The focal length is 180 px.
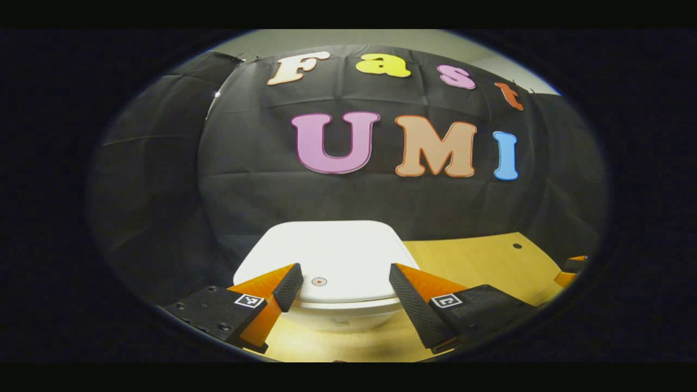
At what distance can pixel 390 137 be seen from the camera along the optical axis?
0.562 m

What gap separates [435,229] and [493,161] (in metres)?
0.434

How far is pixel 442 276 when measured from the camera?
44.5cm

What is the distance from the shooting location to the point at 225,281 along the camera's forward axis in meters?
0.766

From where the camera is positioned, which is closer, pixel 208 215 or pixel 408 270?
pixel 408 270

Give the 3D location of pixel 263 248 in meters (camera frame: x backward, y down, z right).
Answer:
(-0.219, 0.084, -0.125)

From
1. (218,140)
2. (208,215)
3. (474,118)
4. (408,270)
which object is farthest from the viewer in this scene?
(208,215)

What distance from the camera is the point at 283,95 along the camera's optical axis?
0.547 m

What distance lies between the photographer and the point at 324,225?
11.66 inches

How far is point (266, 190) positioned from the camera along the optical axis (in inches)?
27.24

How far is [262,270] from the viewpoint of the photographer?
0.567 feet

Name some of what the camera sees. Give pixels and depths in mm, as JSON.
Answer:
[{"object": "white bin", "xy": [332, 267], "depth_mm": 186}]

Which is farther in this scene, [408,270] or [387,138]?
[387,138]

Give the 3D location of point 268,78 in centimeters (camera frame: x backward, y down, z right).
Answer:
(-52.2, -61.0, -35.7)

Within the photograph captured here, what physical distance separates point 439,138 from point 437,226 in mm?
412

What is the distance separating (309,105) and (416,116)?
0.402m

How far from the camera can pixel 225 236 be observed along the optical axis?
0.779 m

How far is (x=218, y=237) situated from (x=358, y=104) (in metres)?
1.077
